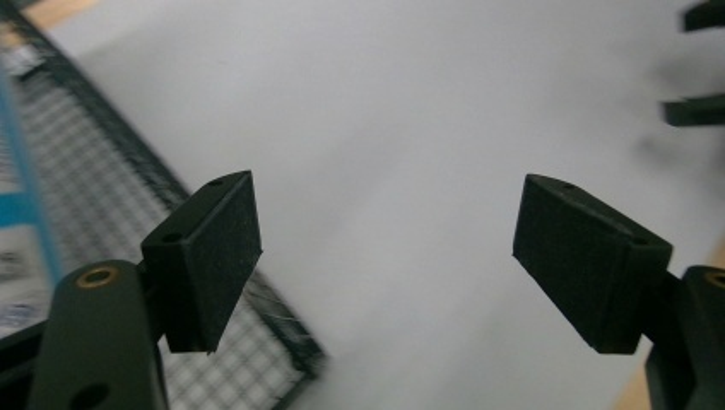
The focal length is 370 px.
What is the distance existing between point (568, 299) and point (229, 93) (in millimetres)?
281

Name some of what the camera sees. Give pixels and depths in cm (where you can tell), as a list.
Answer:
- blue can [23,195]
- basket [105,190]: 26.5 cm

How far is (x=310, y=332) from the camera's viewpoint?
23.7cm

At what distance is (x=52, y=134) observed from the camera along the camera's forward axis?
0.277m

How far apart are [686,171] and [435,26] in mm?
230

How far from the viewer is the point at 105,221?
258mm

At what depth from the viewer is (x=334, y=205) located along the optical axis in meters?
0.266

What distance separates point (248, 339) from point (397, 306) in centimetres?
9.7

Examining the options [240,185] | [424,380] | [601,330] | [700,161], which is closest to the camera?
[601,330]

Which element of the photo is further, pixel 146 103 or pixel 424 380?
pixel 146 103

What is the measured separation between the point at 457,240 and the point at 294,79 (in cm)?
18.0

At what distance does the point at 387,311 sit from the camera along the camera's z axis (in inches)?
9.57

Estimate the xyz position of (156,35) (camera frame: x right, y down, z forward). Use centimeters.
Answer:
(-17.5, -14.4, 31.2)

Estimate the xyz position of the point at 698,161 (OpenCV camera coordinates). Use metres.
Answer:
(0.261, -0.034, 0.286)

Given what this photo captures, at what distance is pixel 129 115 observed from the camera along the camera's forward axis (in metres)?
0.285

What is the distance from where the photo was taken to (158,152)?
27.1cm

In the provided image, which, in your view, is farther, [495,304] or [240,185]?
[495,304]

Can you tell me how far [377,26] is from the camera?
321mm
